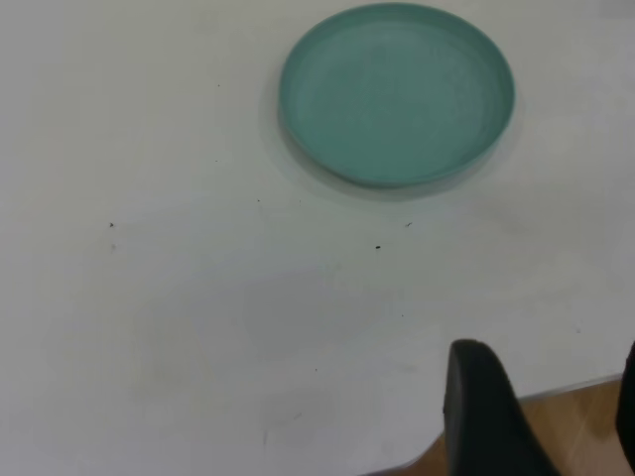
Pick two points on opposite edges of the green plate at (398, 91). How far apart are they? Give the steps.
Real span ≈ 19.7 cm
Edges: (280, 94), (514, 94)
Span in pixels = 514 - 280 = 234 px
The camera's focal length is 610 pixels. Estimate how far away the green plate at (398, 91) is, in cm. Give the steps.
Distance = focal length · real span / span in pixels = 610 · 19.7 / 234 = 51.4 cm
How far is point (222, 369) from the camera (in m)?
0.43
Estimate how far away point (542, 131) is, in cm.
51.6
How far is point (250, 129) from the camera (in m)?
0.52
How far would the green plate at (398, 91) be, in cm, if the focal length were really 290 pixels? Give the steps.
Distance = focal length · real span / span in pixels = 290 · 19.7 / 234 = 24.4 cm
